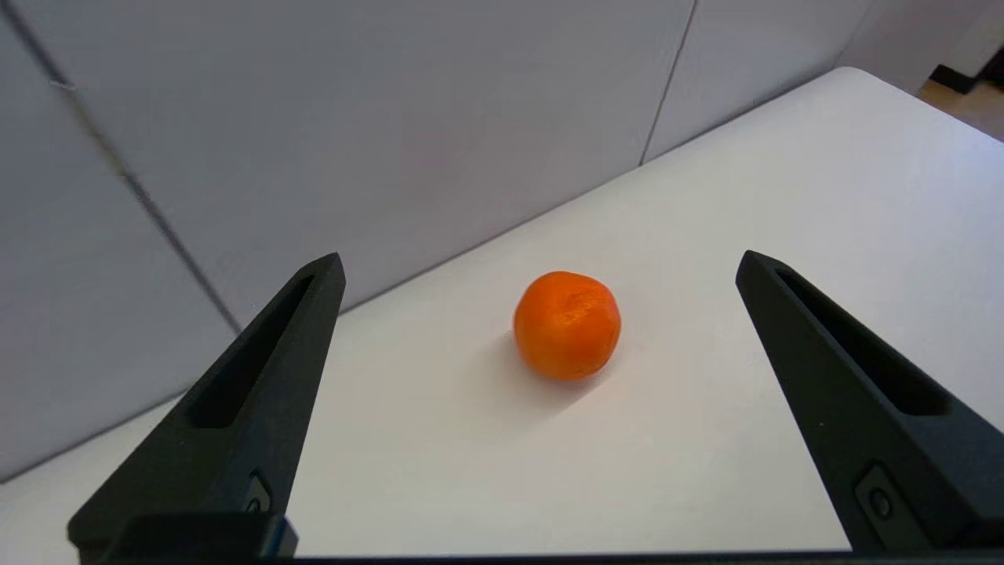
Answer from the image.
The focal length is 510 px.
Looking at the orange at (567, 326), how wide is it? 0.074 m
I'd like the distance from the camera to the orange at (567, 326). 0.333 m
